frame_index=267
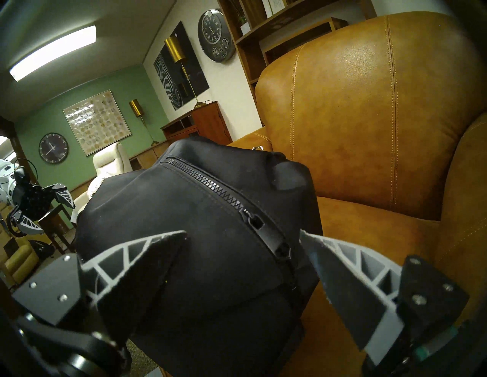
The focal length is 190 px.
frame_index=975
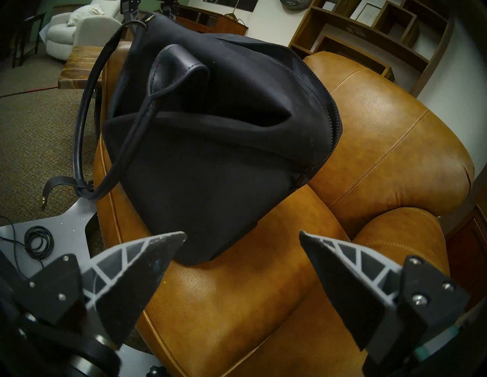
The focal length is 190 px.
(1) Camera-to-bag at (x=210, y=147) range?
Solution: The bag at (x=210, y=147) is at a depth of 19.1 cm.
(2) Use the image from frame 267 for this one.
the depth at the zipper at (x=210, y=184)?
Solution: Relative to the camera, the zipper at (x=210, y=184) sits at a depth of 15.2 cm.
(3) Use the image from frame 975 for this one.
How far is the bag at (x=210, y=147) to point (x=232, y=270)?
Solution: In the real scene, the bag at (x=210, y=147) and point (x=232, y=270) are separated by 18.7 cm, point to point.
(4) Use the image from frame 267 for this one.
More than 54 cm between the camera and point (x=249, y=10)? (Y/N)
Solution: Y
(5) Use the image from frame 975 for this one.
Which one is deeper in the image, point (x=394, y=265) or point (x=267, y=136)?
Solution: As for point (x=267, y=136) and point (x=394, y=265), the farther away is point (x=267, y=136).
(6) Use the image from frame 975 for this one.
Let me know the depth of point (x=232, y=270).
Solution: The camera depth at point (x=232, y=270) is 27.1 cm.
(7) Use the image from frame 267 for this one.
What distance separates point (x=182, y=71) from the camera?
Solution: Point (x=182, y=71) is at a depth of 284.5 cm.
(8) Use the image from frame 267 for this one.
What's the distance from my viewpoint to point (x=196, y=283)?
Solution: Relative to the camera, point (x=196, y=283) sits at a depth of 10.9 cm.
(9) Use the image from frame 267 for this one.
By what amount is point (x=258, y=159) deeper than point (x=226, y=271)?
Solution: Relative to point (x=226, y=271), point (x=258, y=159) is further back by 7.3 cm.
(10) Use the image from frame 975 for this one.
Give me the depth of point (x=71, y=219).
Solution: Point (x=71, y=219) has a depth from the camera of 57.4 cm.
